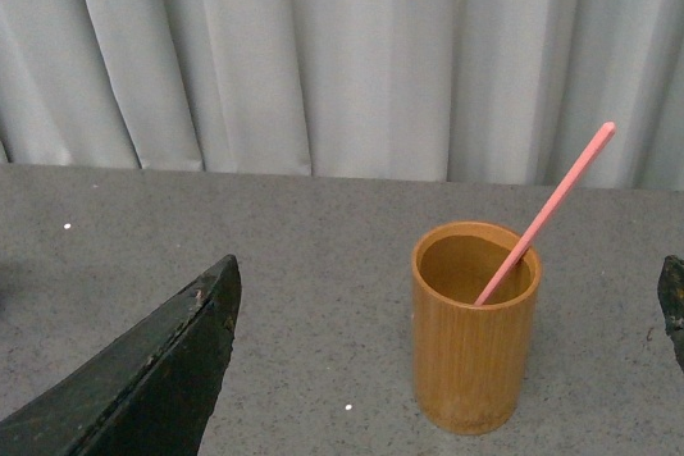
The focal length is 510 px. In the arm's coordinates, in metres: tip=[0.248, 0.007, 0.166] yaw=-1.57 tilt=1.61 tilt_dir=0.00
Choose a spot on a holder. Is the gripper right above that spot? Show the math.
Holder: pixel (474, 336)
Spot straight below the gripper: below the picture
Error right in the picture ≈ 0.033 m
Error up in the picture ≈ 0.142 m
Picture right, in the arm's axes = (cos(yaw), sin(yaw)) = (cos(-1.57), sin(-1.57)) = (0.001, -1.000)
Picture up, in the arm's axes = (-sin(yaw), cos(yaw)) = (1.000, 0.001)
Move = error right · picture right + error up · picture up = 0.033 · (0.001, -1.000) + 0.142 · (1.000, 0.001) = (0.142, -0.033) m
Goal = tip + move = (0.248, 0.007) + (0.142, -0.033) = (0.390, -0.026) m
Length of the move = √(0.142² + (-0.033)²) = 0.146 m
Lined up (within 0.02 m)? 0.146 ≥ 0.02, so no
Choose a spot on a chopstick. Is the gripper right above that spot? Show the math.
Chopstick: pixel (547, 213)
Spot straight below the gripper: below the picture
Error right in the picture ≈ 0.081 m
Error up in the picture ≈ 0.183 m
Picture right, in the arm's axes = (cos(yaw), sin(yaw)) = (cos(-1.57), sin(-1.57)) = (0.001, -1.000)
Picture up, in the arm's axes = (-sin(yaw), cos(yaw)) = (1.000, 0.001)
Move = error right · picture right + error up · picture up = 0.081 · (0.001, -1.000) + 0.183 · (1.000, 0.001) = (0.183, -0.081) m
Goal = tip + move = (0.248, 0.007) + (0.183, -0.081) = (0.431, -0.074) m
Length of the move = √(0.183² + (-0.081)²) = 0.200 m
Lined up (within 0.02 m)? 0.200 ≥ 0.02, so no
